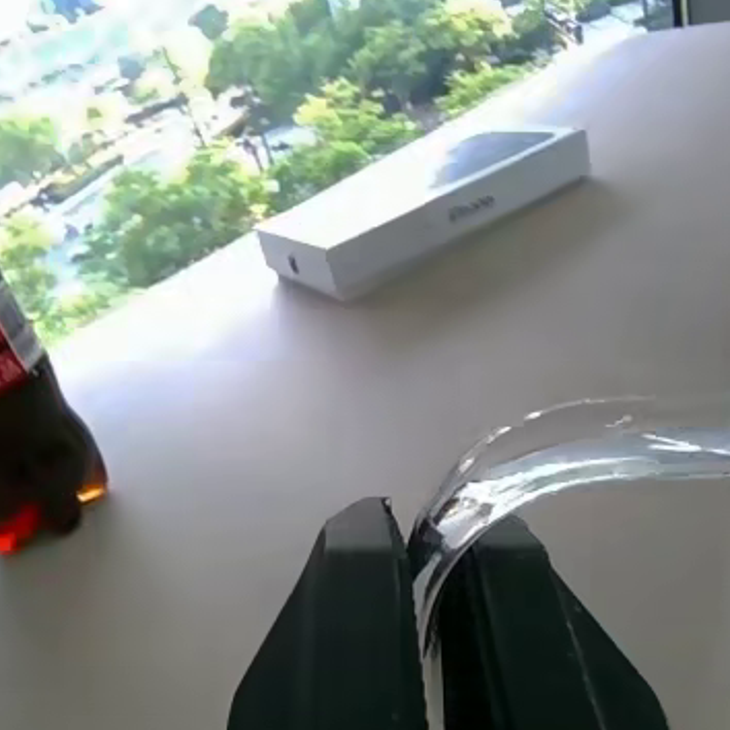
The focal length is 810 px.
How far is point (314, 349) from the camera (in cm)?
38.2
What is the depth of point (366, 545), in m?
0.081
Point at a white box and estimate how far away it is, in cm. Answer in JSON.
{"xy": [429, 209], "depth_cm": 41.8}
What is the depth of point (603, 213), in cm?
41.5
